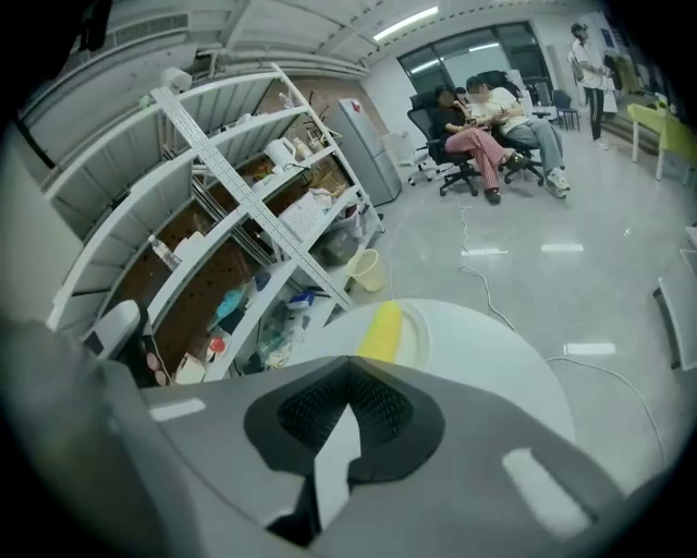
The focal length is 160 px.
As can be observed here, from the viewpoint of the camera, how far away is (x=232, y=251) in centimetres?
119.1

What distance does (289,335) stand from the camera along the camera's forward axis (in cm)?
111.1

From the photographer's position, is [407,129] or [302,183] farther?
[407,129]

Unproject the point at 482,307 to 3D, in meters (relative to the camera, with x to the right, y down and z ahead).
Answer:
(0.695, 0.165, 0.717)

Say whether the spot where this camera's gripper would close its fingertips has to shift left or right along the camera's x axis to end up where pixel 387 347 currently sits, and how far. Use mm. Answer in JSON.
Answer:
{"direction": "right", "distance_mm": 56}

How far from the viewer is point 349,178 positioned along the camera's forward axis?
1.69 metres

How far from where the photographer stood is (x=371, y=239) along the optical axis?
1.79 metres

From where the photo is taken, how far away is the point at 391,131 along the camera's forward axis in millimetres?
3269

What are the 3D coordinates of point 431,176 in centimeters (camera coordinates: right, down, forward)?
(116.5, -143.5, 199.6)

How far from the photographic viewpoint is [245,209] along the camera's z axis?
73.6 cm

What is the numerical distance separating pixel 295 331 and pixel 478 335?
1132 millimetres

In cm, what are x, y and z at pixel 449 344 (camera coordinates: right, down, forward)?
(13.2, 9.1, 19.0)

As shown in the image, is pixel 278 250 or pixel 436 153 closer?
pixel 278 250

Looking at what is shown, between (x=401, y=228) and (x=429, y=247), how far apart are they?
0.49 metres

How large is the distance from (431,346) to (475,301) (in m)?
0.80

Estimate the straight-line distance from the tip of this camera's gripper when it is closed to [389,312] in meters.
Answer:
0.14

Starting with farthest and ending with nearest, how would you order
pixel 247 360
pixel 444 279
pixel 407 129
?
pixel 407 129 > pixel 247 360 > pixel 444 279

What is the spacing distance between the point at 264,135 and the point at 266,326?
154.2cm

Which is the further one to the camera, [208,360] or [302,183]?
[302,183]

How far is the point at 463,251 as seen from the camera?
39.74 inches

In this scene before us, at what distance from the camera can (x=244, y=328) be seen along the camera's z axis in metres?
0.75

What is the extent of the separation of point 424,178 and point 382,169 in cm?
67.1

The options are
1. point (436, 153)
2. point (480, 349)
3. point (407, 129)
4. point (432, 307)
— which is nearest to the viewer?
point (480, 349)

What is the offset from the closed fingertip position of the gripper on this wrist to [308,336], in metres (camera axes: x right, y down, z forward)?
(-0.268, 0.345, 0.930)

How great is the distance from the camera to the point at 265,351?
105.4cm

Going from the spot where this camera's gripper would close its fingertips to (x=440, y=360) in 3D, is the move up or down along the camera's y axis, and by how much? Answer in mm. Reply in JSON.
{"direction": "down", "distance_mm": 56}

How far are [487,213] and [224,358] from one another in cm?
203.4
